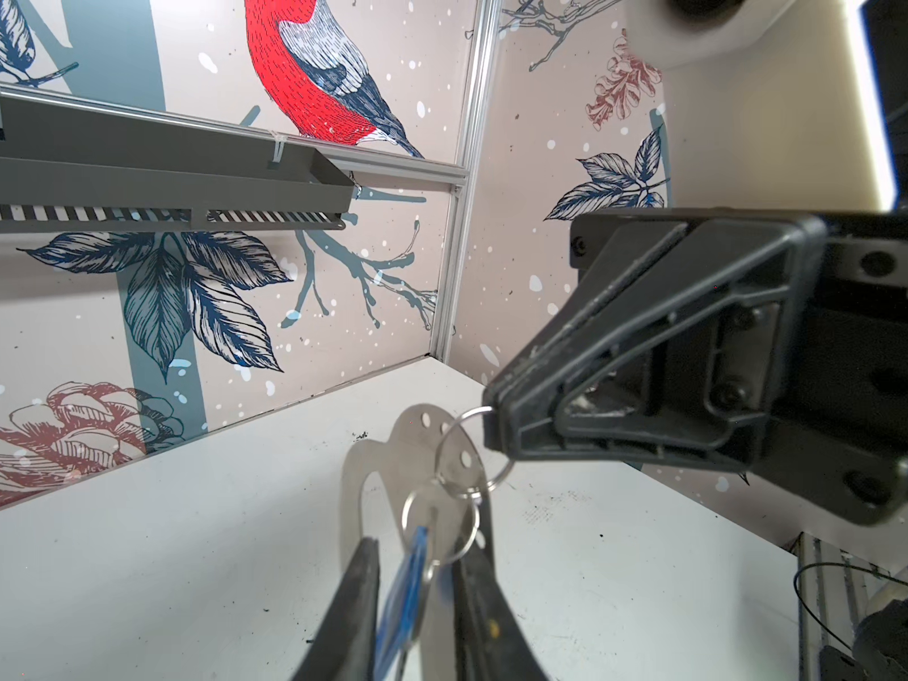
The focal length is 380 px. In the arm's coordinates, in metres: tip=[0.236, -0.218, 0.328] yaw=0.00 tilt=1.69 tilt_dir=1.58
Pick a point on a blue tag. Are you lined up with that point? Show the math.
Blue tag: at (400, 608)
Spot straight below the gripper: (406, 587)
Gap right in the image ≈ -0.001 m
Gap up in the image ≈ -0.003 m
Image right, in the arm's axes = (cos(yaw), sin(yaw)) = (cos(0.00), sin(0.00)) = (1.000, 0.000)
Image up, in the arm's axes = (-sin(yaw), cos(yaw)) = (0.000, 1.000)
Move = gap right · image right + gap up · image up = -0.001 · (1.000, 0.000) + (-0.003) · (0.000, 1.000) = (-0.001, -0.003) m
Target = tip + move = (0.236, -0.218) + (-0.001, -0.003) = (0.235, -0.221) m
Distance to move = √((-0.001)² + (-0.003)²) = 0.003 m
Lined up (within 0.02 m)? 0.003 < 0.02, so yes
